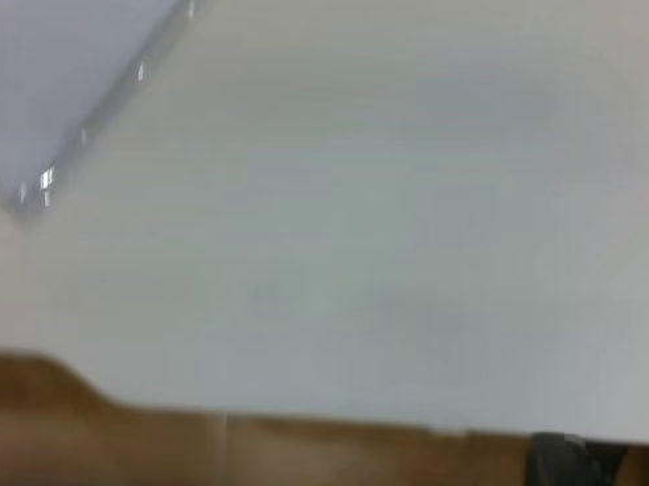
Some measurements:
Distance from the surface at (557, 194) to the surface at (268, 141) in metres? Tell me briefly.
0.168 meters or so.
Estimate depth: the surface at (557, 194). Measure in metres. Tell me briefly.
Roughly 0.461 meters.
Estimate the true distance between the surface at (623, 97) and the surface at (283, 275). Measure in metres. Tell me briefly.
About 0.222 meters apart.
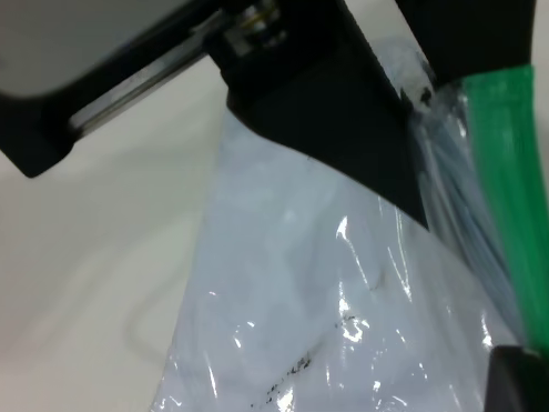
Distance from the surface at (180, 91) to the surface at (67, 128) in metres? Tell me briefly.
0.218 meters or so.
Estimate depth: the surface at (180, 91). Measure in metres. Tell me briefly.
Roughly 0.365 meters.
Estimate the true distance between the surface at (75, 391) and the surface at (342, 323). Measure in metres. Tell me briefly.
About 0.135 meters apart.
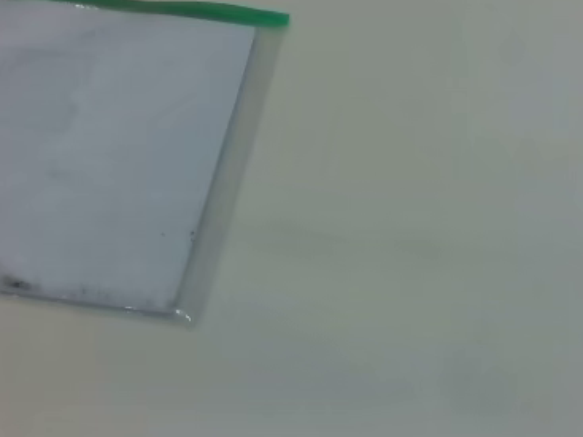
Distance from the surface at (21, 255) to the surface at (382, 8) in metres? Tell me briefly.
0.281 meters or so.
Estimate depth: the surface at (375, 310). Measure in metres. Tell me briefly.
Roughly 0.533 meters.
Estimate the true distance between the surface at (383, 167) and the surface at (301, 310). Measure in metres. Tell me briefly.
About 0.107 meters apart.
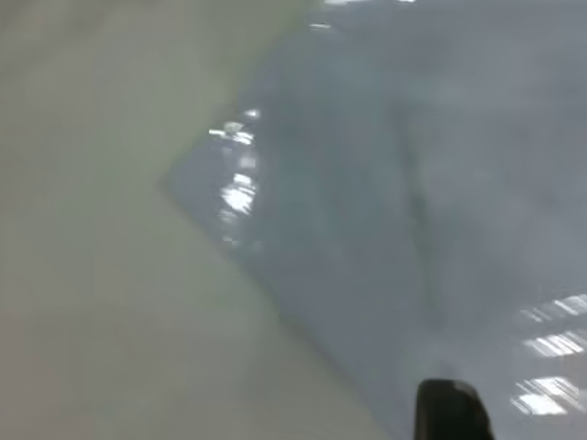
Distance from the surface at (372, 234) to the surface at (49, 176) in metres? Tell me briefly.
0.189 meters or so.
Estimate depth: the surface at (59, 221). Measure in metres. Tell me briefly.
Roughly 0.464 meters.
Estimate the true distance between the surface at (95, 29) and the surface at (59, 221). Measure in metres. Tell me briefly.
About 0.112 meters apart.
